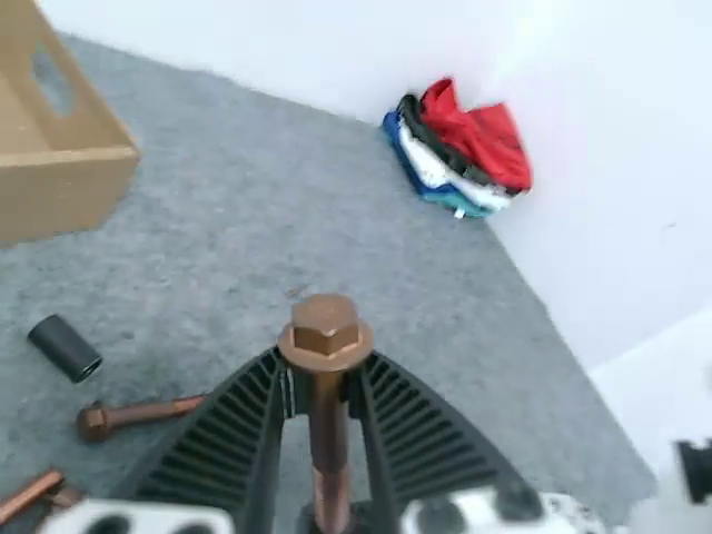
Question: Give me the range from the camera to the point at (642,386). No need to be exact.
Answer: around 61 cm

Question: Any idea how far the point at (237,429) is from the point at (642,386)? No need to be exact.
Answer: around 64 cm

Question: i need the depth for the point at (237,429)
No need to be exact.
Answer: around 10 cm

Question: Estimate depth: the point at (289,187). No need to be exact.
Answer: around 49 cm

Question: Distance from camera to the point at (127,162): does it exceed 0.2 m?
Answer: yep

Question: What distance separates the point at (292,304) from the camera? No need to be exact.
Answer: around 40 cm

